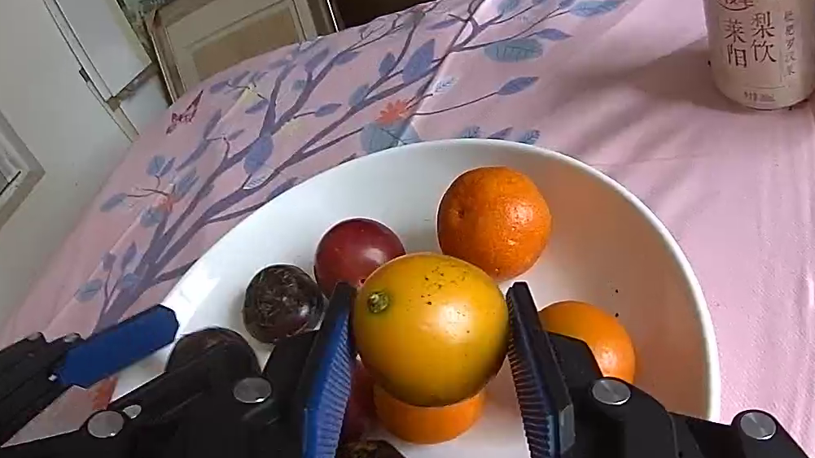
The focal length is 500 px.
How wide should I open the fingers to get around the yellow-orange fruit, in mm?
34
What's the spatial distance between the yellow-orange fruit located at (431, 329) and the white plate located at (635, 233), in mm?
102
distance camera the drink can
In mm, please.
190
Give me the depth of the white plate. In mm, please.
170
